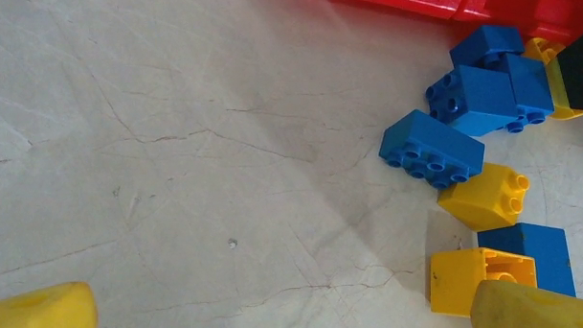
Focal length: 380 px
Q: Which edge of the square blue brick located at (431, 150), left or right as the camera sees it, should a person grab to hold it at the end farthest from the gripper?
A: right
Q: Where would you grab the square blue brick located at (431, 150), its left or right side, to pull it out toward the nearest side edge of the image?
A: right
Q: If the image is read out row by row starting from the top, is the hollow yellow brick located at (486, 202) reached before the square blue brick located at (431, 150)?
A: no
